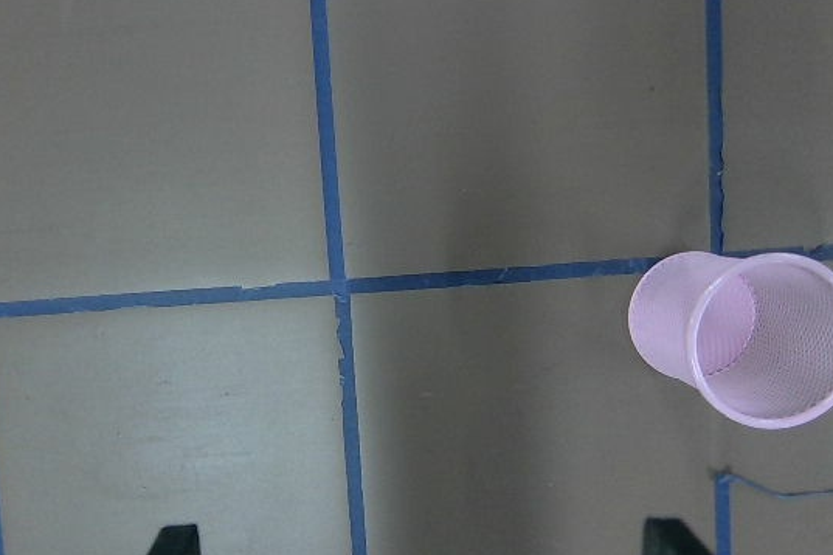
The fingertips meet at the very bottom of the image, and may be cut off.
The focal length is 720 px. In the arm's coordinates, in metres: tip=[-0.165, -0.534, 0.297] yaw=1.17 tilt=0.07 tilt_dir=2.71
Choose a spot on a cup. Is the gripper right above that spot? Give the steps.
Cup: at (754, 330)
Spot straight below the gripper: (383, 347)
Offset right in the picture: about 0.237 m
Offset up in the picture: about 0.007 m
Picture right, in the arm's axes = (cos(yaw), sin(yaw)) = (cos(1.17), sin(1.17)) = (0.390, 0.921)
Picture up, in the arm's axes = (-sin(yaw), cos(yaw)) = (-0.921, 0.390)
Move = offset right * picture right + offset up * picture up = 0.237 * (0.390, 0.921) + 0.007 * (-0.921, 0.390) = (0.086, 0.221) m
New position = tip + move = (-0.165, -0.534) + (0.086, 0.221) = (-0.079, -0.313) m
Length of the move = sqrt(0.086^2 + 0.221^2) = 0.237 m
Lined up (within 0.02 m)? 0.237 >= 0.02, so no
